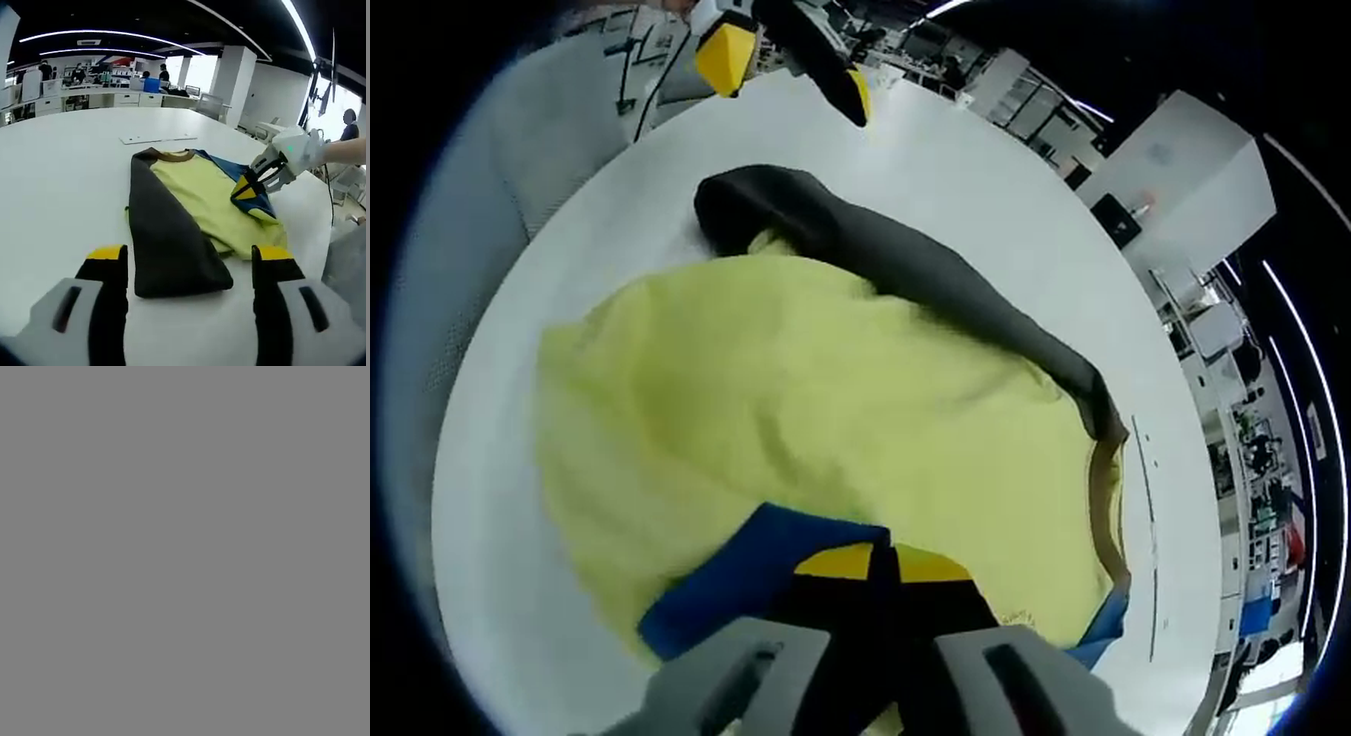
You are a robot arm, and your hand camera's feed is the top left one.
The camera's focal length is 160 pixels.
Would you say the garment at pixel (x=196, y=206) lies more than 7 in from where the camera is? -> Yes.
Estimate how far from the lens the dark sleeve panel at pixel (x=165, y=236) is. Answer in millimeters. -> 187
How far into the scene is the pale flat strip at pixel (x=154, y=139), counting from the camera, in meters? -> 0.521
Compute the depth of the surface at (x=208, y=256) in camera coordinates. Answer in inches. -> 6.4
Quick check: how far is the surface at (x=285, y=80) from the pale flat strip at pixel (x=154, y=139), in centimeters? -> 513.0
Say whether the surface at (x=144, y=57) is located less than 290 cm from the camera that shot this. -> No.
